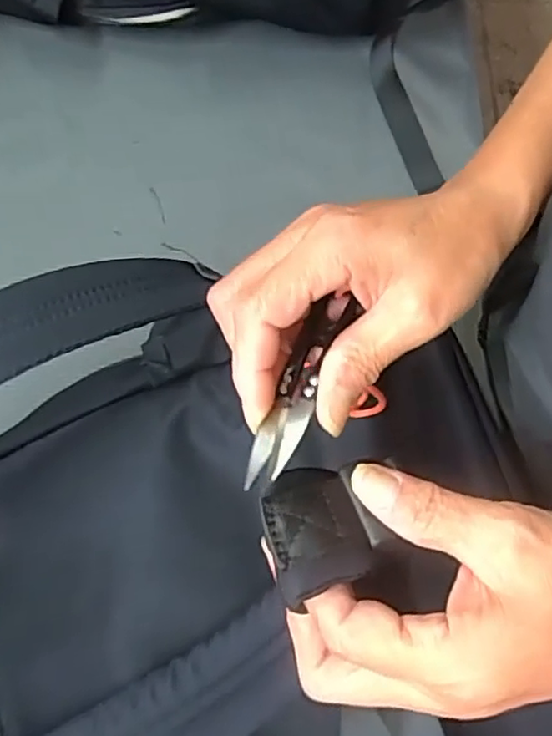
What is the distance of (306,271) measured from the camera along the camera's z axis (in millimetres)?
200

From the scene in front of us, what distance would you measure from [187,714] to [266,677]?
44 mm

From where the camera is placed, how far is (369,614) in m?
0.199

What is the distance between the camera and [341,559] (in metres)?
0.206

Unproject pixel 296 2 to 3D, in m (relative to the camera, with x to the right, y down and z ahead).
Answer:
(0.017, -0.276, 0.419)

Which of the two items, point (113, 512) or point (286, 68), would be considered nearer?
point (113, 512)

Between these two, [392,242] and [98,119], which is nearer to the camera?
[392,242]

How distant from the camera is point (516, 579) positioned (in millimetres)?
186

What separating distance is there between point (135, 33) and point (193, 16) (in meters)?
0.050

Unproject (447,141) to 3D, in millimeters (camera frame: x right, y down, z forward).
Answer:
(141, -186, 456)

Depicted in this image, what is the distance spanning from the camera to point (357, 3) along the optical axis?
42.2 cm

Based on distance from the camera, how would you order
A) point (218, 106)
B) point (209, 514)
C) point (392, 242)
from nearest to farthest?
point (392, 242) → point (209, 514) → point (218, 106)

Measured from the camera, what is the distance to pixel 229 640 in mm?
318

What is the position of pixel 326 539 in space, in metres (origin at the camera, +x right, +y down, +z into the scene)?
(0.019, 0.053, 0.208)

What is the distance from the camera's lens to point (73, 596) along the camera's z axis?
14.02 inches

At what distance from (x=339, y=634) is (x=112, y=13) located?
0.478 m

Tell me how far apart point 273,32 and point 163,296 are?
0.339 meters

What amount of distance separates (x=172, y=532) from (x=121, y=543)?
2.8cm

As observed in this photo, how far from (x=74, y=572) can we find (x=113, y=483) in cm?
4.7

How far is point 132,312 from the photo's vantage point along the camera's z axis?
248mm

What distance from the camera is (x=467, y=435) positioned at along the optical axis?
29.9 centimetres

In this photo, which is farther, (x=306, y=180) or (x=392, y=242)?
(x=306, y=180)

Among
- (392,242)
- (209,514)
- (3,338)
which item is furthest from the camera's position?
(209,514)
